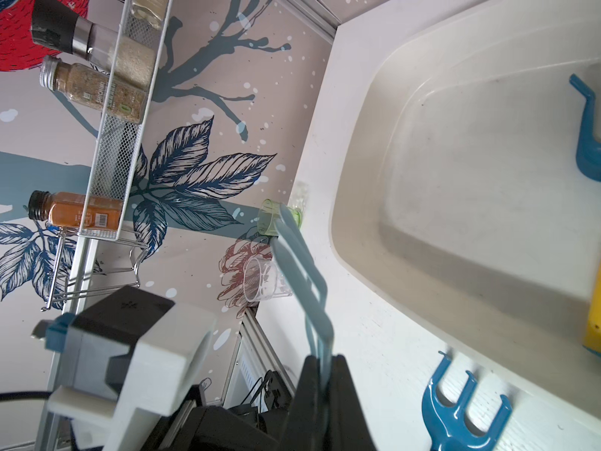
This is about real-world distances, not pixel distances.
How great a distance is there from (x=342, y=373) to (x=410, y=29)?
19.28 inches

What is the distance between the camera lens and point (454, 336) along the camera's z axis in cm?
20.3

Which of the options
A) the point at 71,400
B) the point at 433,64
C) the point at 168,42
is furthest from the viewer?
the point at 168,42

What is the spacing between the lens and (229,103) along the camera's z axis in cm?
58.7

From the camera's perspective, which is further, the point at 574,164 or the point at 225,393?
the point at 225,393

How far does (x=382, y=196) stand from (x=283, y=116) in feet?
1.252

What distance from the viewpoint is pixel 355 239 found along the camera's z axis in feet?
1.221

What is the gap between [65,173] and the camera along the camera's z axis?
1.646 feet

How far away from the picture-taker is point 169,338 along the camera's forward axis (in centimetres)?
10.6

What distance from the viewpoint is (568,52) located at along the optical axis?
0.214 metres

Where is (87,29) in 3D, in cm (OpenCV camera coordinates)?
(-29.5, -25.6, 37.9)

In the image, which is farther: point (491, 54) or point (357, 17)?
point (357, 17)

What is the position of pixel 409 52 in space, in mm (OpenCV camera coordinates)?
(136, -200, 299)

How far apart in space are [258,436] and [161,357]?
3.50 inches

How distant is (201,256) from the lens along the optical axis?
0.657 metres

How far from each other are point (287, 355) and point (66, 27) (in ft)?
1.986

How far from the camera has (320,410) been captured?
0.238ft
